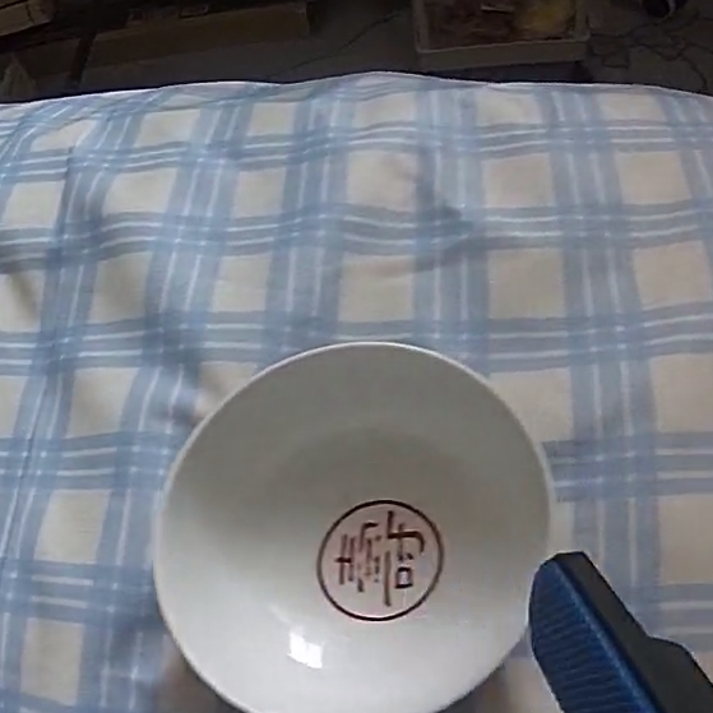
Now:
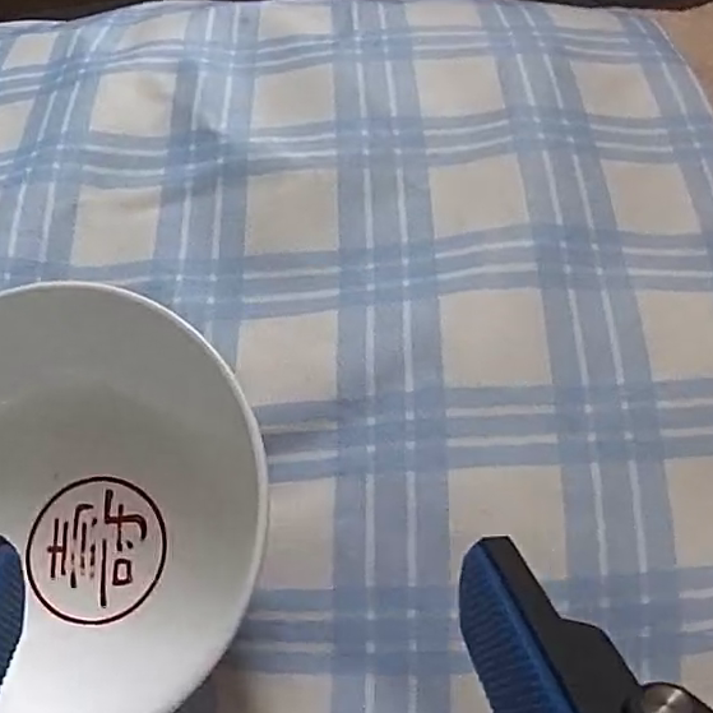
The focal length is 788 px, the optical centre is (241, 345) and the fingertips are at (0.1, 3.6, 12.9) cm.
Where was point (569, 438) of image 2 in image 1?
out of view
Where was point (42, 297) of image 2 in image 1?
[356, 355]
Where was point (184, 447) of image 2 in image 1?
[465, 478]
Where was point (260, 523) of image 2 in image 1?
[548, 543]
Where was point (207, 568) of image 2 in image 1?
[482, 576]
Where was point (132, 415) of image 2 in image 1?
[415, 451]
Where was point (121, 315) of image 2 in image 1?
[428, 373]
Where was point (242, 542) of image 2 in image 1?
[522, 557]
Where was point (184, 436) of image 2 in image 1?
[466, 470]
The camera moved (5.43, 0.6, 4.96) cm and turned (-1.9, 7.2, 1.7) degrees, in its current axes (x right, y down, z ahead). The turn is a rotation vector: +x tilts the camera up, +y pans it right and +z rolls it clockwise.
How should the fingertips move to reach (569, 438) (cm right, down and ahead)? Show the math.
In image 1: out of view, so can't triangulate
Estimated depth ≈ 18.8 cm
Right of the camera ≈ 8.4 cm
Down from the camera ≈ 2.4 cm
Offset = (right, down, depth) − fingertips = (8.4, 2.4, 18.8) − (0.1, 3.6, 12.9) = (8.3, -1.2, 5.9) cm
Between the fingers? no
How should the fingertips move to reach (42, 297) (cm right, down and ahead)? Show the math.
In image 1: (356, 355)
Lens distortion: small
With the camera's turn undone = (356, 355) rotated by (1.9, -7.2, -1.7) degrees = (256, 327)
Shift in x = 256 − 42 = 214 px
Pixels from centre = 256 − 241 = 15 px
Depth = (focal length × move right − pixels from centre × move ahead) ÷ shift = (788 × 5.43 − 15 × 4.96) ÷ 214 = (4278.84 − 74.4) ÷ 214 = 4204.44 ÷ 214 = 19.6 cm
Right of the camera = (x − centre x) × depth ÷ focal length = (42 − 241) × 19.6 ÷ 788 = -4.9 cm
Down from the camera = (y − centre y) × depth ÷ focal length = (297 − 345) × 19.6 ÷ 788 = -1.2 cm
Offset = (right, down, depth) − fingertips = (-4.9, -1.2, 19.6) − (0.1, 3.6, 12.9) = (-5.0, -4.8, 6.7) cm
Between the fingers? no
